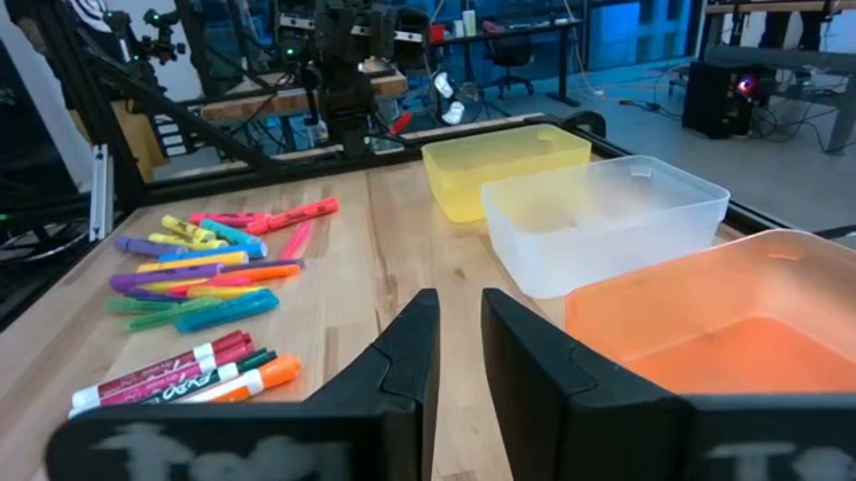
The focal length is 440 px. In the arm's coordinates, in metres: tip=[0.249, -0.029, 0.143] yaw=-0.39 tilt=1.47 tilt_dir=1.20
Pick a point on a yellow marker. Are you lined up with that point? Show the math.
Yellow marker: pixel (236, 258)
Where the gripper would land if lowered vertically: below the picture
Error right in the picture ~ -0.239 m
Error up in the picture ~ 0.324 m
Picture right, in the arm's axes = (cos(yaw), sin(yaw)) = (cos(-0.39), sin(-0.39)) = (0.925, -0.380)
Picture up, in the arm's axes = (-sin(yaw), cos(yaw)) = (0.380, 0.925)
Move = error right * picture right + error up * picture up = -0.239 * (0.925, -0.380) + 0.324 * (0.380, 0.925) = (-0.098, 0.391) m
Goal = tip + move = (0.249, -0.029) + (-0.098, 0.391) = (0.151, 0.362) m
Distance to move = sqrt((-0.098)**2 + 0.391**2) = 0.403 m
Lined up (within 0.02 m)? 0.403 >= 0.02, so no
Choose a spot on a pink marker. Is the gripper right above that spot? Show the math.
Pink marker: pixel (87, 396)
Where the gripper would land if lowered vertically: below the picture
Error right in the picture ~ -0.270 m
Error up in the picture ~ 0.132 m
Picture right, in the arm's axes = (cos(yaw), sin(yaw)) = (cos(-0.39), sin(-0.39)) = (0.925, -0.380)
Picture up, in the arm's axes = (-sin(yaw), cos(yaw)) = (0.380, 0.925)
Move = error right * picture right + error up * picture up = -0.270 * (0.925, -0.380) + 0.132 * (0.380, 0.925) = (-0.200, 0.225) m
Goal = tip + move = (0.249, -0.029) + (-0.200, 0.225) = (0.049, 0.196) m
Distance to move = sqrt((-0.200)**2 + 0.225**2) = 0.301 m
Lined up (within 0.02 m)? 0.301 >= 0.02, so no
